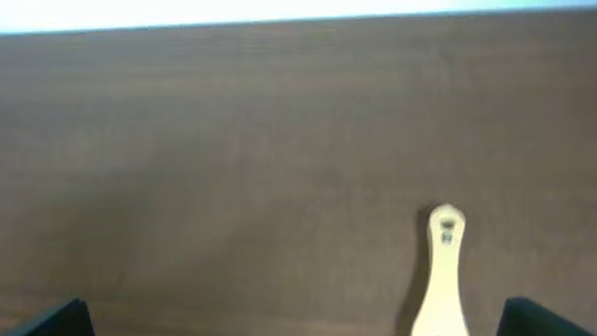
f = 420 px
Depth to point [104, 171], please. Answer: Roughly 39.1 centimetres.
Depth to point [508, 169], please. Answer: Roughly 36.1 centimetres.
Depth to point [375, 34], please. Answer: Roughly 50.9 centimetres.
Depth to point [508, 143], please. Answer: Roughly 38.0 centimetres.
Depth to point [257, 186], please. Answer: Roughly 36.7 centimetres.
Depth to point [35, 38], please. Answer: Roughly 56.2 centimetres.
